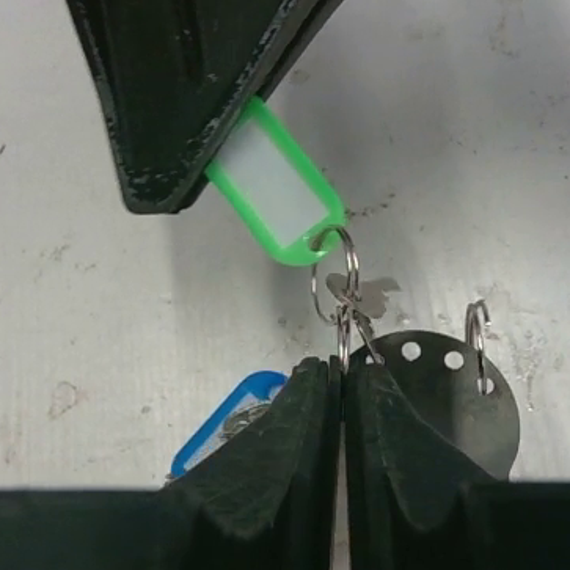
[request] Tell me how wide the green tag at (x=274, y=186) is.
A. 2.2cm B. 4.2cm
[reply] A.
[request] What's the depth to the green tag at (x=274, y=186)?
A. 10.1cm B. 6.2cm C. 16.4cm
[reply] C.
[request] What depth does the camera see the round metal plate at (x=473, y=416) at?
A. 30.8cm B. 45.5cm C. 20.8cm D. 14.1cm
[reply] D.
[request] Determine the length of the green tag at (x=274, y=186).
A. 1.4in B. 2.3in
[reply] A.
